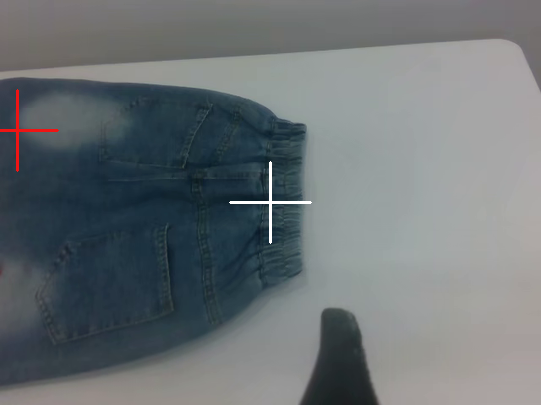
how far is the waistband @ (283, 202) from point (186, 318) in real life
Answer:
15.4 cm.
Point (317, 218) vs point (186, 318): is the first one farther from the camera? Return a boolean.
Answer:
True
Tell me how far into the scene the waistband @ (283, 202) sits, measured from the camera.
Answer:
53.6 cm.
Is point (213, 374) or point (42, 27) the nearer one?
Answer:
Point (213, 374).
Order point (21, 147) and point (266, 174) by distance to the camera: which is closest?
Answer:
Point (266, 174).
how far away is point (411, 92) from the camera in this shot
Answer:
66.1 cm.
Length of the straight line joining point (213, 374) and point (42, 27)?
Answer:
58.9 cm.
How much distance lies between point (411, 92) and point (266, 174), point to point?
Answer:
23.8 cm.
